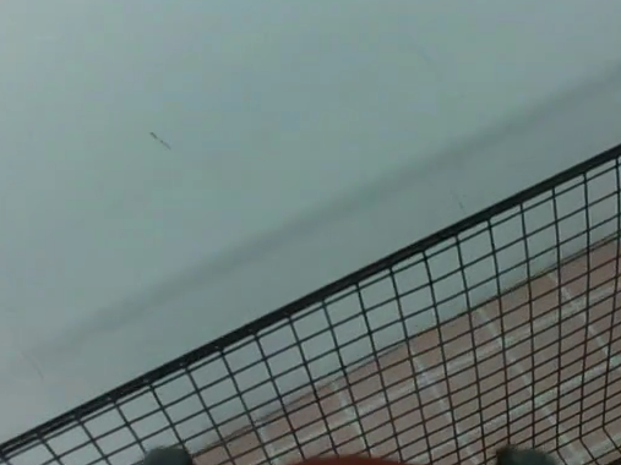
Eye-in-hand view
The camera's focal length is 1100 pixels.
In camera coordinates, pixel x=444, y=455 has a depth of 61.7 centimetres.
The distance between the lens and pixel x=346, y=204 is 55.0 centimetres.
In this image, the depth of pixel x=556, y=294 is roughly 66.9 centimetres.
